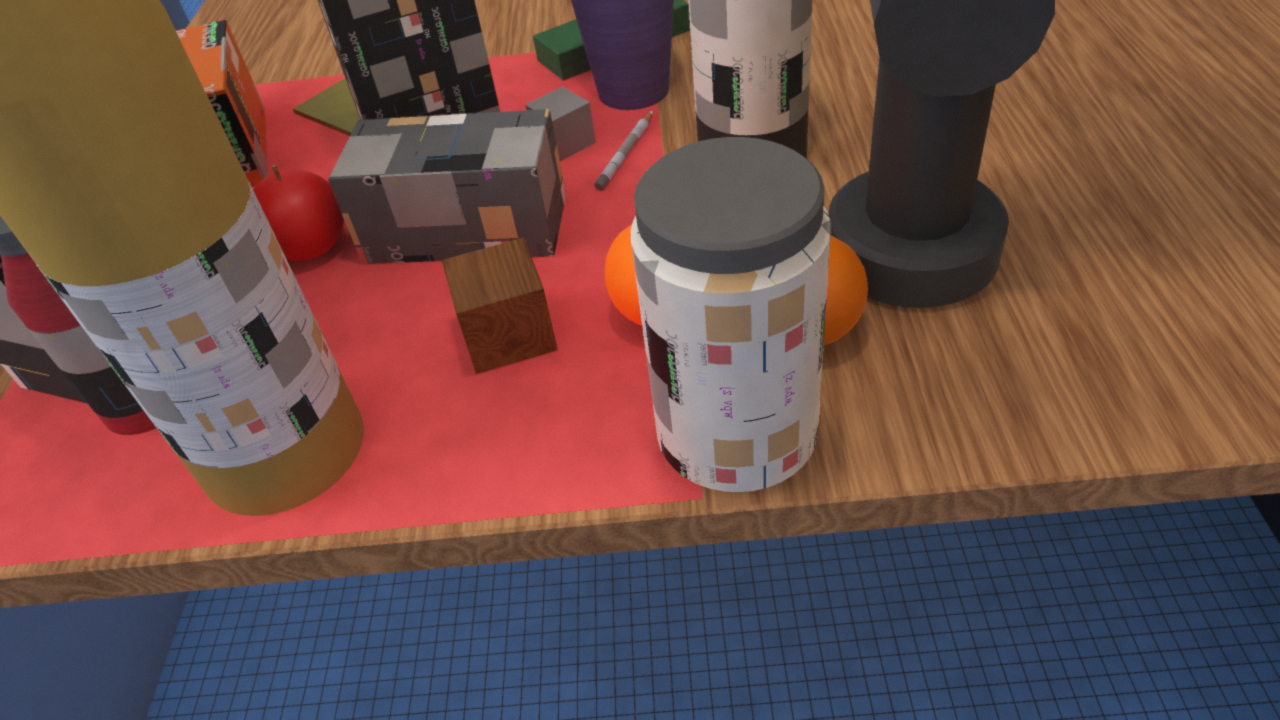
camera range to the block at (500, 305)	491 millimeters
pixel (51, 307) observed depth	447 millimeters
the pen at (622, 153) camera range	651 millimeters
the box at (450, 185) distance from viewpoint	552 millimeters
real distance the cube at (568, 120) to the block at (500, 305)	213 millimeters
